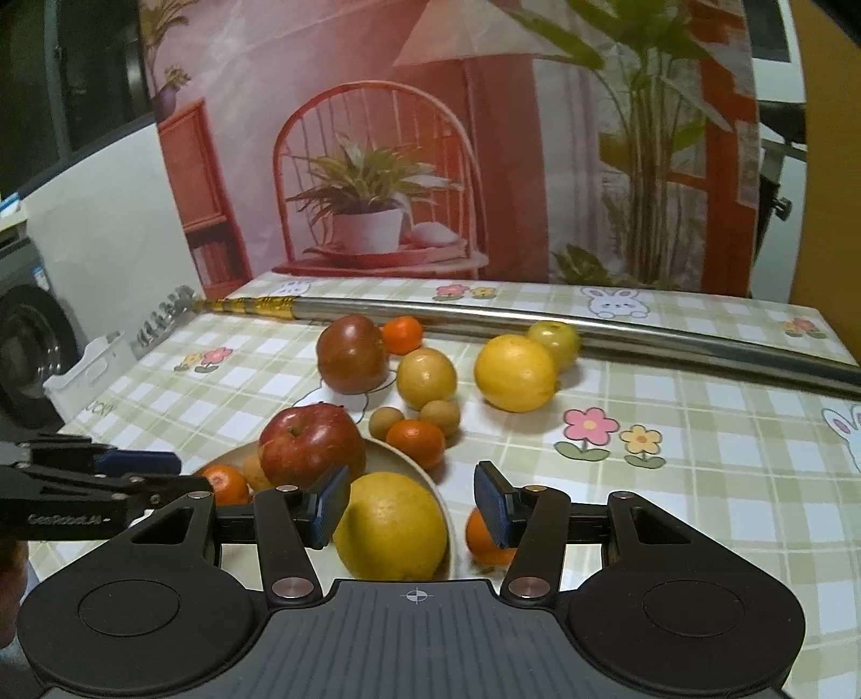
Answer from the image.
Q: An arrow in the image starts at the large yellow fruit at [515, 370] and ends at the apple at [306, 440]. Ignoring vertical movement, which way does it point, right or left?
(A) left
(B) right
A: A
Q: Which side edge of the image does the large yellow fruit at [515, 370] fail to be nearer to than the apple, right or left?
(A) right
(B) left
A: B
